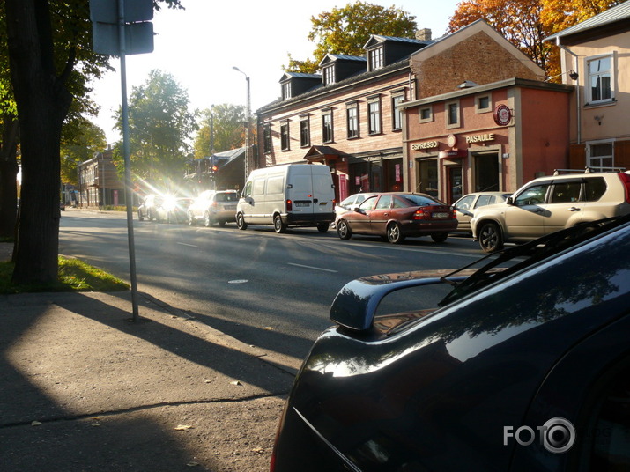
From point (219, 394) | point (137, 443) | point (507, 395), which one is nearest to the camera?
point (507, 395)

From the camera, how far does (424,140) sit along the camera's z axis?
3309 centimetres

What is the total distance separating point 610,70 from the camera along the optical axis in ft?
86.5

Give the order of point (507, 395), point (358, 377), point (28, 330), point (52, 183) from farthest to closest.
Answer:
point (52, 183), point (28, 330), point (358, 377), point (507, 395)

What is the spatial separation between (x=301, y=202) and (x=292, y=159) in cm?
2013

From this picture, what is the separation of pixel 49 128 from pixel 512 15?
38.6 metres

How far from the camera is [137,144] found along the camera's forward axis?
250ft

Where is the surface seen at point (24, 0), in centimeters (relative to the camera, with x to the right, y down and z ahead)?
(-401, -325, 912)

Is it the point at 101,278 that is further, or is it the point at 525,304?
the point at 101,278

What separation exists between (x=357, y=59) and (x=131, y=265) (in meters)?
36.4

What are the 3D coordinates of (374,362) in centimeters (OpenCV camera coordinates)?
(15, 32, 170)

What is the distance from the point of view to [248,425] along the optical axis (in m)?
4.10

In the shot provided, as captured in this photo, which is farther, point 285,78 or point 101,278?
point 285,78

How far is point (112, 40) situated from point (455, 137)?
84.3 feet

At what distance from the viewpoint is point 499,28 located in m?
42.6

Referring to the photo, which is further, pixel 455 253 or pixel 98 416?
pixel 455 253

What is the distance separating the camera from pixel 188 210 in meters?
36.1

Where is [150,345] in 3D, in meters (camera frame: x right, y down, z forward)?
(-1.54, 1.02, 6.17)

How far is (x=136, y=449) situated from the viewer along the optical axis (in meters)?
3.70

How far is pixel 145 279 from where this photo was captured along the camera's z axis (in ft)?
40.2

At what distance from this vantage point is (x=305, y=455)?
1.81m

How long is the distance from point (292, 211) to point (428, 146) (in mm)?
10114

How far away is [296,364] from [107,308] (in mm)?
3422
